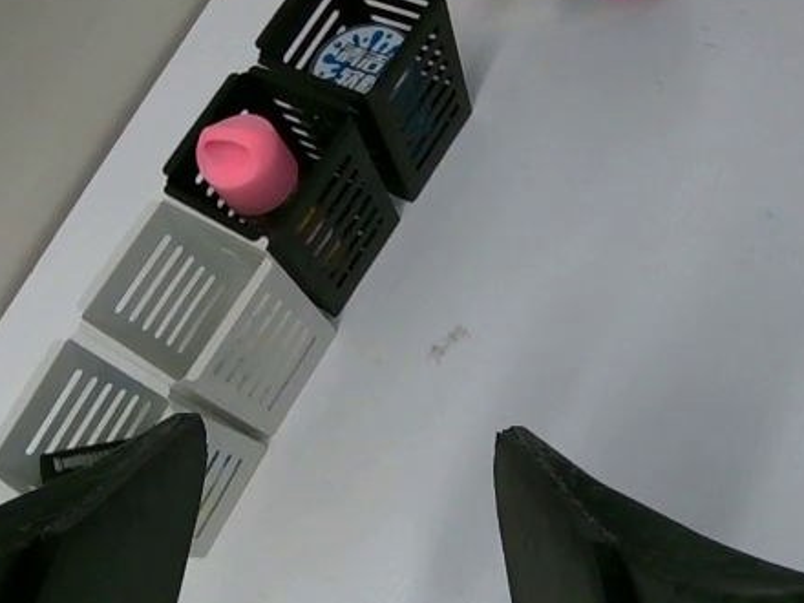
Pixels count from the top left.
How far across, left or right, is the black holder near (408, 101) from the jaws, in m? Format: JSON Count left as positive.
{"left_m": -0.022}
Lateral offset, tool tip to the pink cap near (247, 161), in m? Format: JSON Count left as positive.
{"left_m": 0.055}
